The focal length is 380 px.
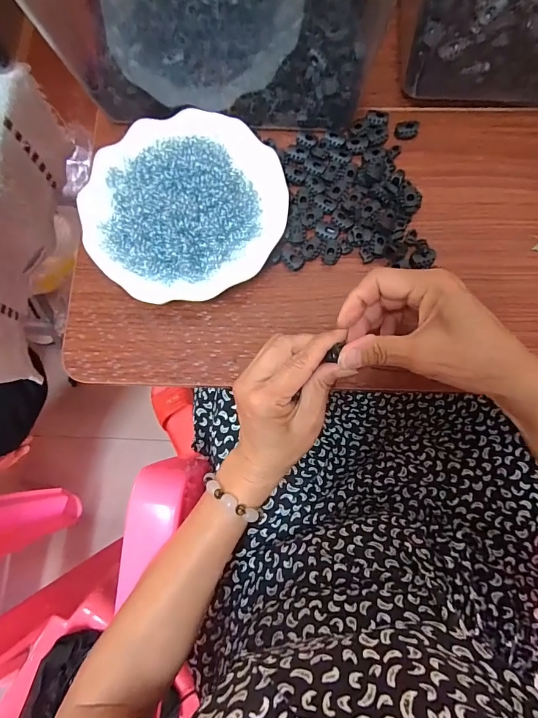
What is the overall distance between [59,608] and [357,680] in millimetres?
442

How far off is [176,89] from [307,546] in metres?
0.47

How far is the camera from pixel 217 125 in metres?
0.37

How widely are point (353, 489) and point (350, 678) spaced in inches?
8.85

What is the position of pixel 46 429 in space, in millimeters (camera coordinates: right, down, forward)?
(-483, 155, 836)

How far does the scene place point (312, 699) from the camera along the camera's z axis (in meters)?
0.21

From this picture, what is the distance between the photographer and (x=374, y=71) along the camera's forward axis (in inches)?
16.10

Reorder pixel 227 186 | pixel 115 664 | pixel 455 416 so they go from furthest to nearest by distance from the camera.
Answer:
1. pixel 455 416
2. pixel 227 186
3. pixel 115 664

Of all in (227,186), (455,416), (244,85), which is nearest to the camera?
(227,186)

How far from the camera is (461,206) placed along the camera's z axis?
36.4 cm

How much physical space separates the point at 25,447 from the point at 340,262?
802 mm

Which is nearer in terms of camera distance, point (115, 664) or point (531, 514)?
point (115, 664)

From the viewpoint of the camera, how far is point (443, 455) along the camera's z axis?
44.8 cm

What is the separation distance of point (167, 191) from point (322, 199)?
0.14 meters

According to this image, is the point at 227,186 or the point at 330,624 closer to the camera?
the point at 330,624

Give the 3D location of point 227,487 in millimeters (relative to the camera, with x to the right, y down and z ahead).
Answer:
(-33, 104, 306)

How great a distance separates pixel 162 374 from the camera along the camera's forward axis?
34.1cm

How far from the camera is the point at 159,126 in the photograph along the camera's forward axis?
0.37 metres

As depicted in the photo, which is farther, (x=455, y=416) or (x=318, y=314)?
(x=455, y=416)

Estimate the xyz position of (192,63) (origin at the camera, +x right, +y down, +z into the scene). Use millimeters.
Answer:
(-76, -296, 388)

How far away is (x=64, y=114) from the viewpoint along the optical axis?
0.54 m

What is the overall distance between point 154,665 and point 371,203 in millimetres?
425

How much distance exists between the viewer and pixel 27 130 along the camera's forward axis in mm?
475
